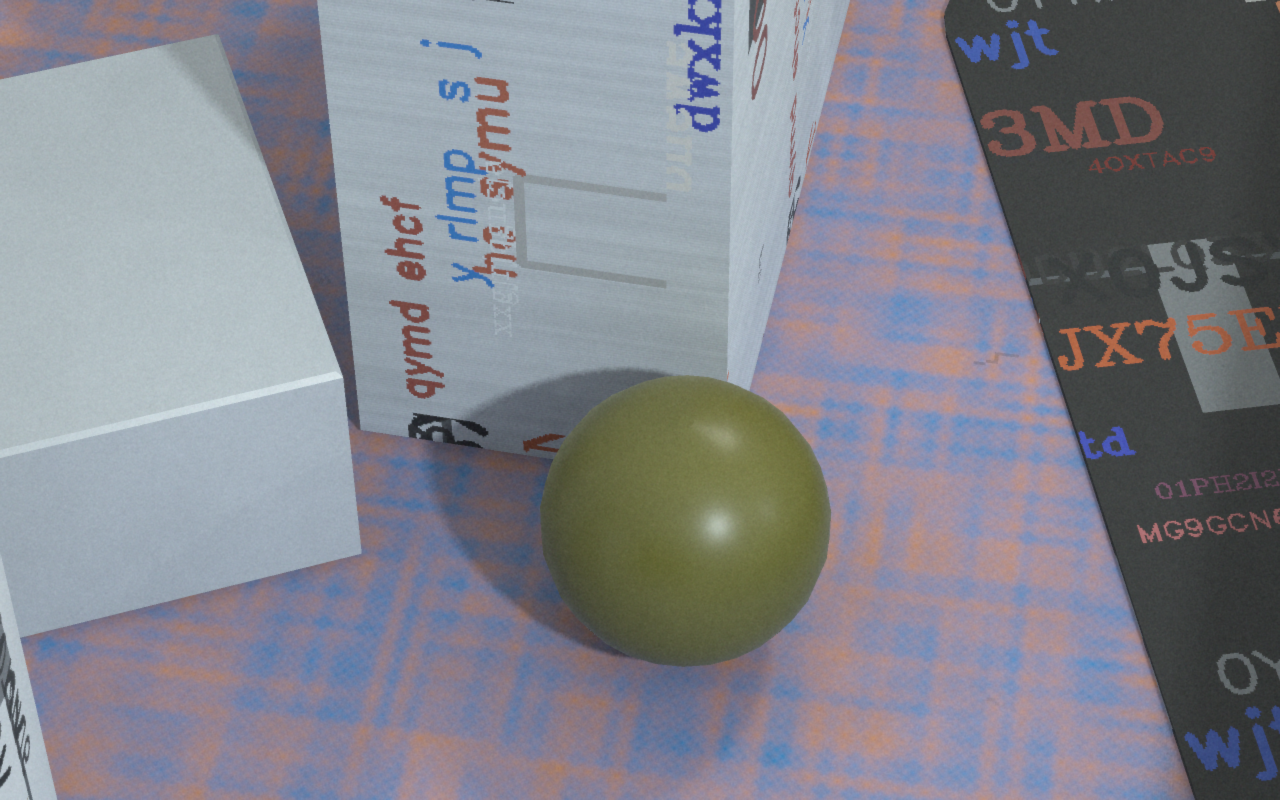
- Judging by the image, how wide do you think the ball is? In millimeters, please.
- 42 mm
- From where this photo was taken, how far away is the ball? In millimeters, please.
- 454 mm
